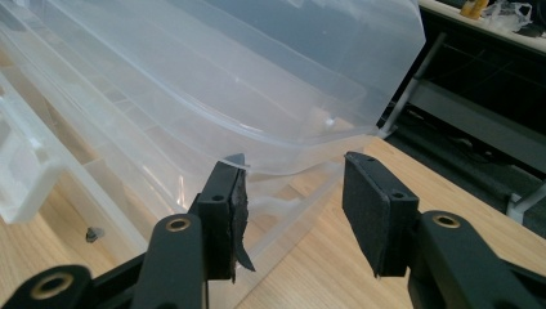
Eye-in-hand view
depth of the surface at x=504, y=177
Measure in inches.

About 63.7 inches from the camera.

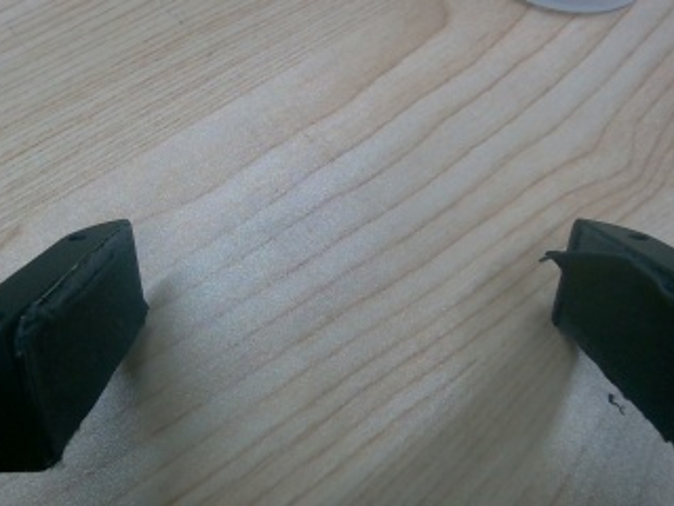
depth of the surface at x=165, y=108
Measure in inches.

About 4.7 inches from the camera.

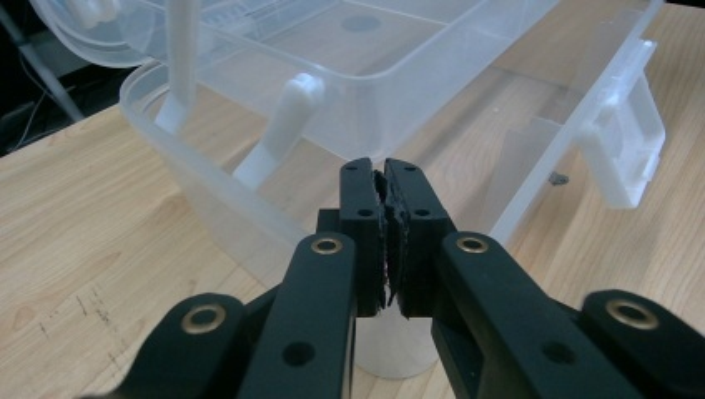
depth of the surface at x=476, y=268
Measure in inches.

About 2.7 inches from the camera.

